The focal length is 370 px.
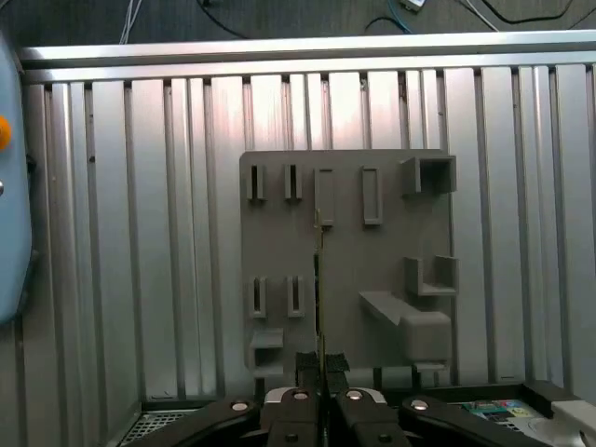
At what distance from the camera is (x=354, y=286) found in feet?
1.203

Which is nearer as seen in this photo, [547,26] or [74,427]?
[74,427]

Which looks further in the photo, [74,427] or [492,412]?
[74,427]

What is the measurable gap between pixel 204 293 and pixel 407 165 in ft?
0.770

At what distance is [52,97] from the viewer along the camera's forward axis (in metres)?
0.371

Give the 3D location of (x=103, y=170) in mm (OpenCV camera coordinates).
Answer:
(-194, -58, 369)

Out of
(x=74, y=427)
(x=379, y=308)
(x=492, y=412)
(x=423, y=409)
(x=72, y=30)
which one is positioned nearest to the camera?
(x=423, y=409)

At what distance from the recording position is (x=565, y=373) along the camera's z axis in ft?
1.246

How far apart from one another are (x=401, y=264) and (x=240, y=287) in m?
0.162

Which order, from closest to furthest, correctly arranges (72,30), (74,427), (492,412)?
(492,412), (74,427), (72,30)

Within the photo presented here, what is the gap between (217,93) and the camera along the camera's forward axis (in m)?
0.373

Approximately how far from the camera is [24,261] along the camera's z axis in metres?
0.332

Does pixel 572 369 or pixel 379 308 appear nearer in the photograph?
pixel 379 308

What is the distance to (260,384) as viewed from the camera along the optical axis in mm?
368

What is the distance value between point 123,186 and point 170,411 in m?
0.227

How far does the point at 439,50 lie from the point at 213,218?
0.951 ft

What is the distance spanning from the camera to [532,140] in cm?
38.0

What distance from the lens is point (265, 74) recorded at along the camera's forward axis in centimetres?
37.5

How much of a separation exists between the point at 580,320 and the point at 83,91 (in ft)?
1.844

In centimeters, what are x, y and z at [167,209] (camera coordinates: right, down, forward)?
(-12.9, -2.0, 36.9)

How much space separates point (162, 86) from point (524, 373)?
0.473 m

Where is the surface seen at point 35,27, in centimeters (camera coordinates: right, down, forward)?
(-86.5, -66.9, 121.2)

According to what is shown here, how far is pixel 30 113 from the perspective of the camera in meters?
0.366
